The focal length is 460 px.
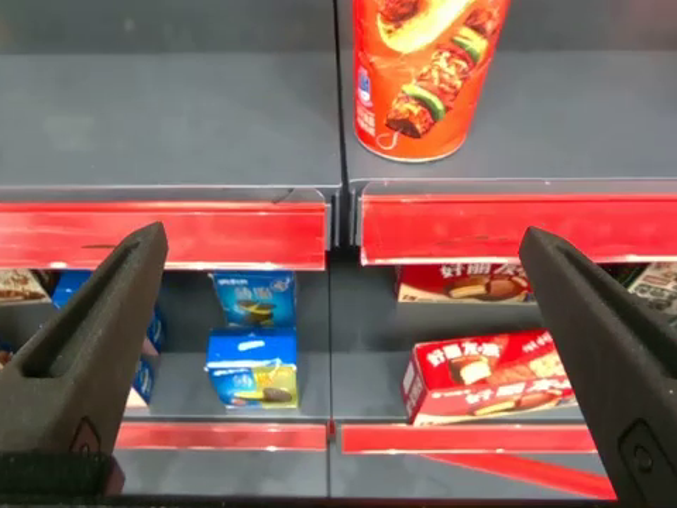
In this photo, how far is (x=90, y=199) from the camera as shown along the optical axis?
0.814 feet

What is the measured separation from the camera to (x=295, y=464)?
68.3 centimetres

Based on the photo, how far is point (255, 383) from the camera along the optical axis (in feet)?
1.63

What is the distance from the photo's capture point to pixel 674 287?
0.52m

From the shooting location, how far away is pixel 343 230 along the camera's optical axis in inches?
10.30

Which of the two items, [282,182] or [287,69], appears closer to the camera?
[282,182]

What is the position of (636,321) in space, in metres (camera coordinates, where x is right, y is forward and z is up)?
(0.057, 0.090, -0.013)

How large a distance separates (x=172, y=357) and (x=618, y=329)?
0.57 metres

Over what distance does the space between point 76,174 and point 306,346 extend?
1.299 ft

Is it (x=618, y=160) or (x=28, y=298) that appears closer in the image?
(x=618, y=160)

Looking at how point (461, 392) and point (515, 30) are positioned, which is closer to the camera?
point (515, 30)

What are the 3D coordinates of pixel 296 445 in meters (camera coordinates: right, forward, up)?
(-0.051, 0.561, -0.234)

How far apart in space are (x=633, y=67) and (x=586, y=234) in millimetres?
141

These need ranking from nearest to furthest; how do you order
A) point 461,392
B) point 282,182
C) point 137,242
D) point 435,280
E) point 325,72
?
1. point 137,242
2. point 282,182
3. point 325,72
4. point 461,392
5. point 435,280

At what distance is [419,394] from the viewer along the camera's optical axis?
49.8 centimetres

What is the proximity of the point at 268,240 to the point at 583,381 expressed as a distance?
18.3cm

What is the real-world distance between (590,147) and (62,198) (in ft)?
0.98

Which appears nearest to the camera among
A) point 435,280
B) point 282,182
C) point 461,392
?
point 282,182

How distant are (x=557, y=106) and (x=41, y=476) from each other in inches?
12.47

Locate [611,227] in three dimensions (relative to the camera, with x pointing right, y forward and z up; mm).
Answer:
(152, 264, 15)

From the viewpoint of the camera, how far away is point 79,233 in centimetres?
24.7

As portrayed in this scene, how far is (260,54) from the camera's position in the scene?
32.5cm

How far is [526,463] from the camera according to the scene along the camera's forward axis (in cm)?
59.4
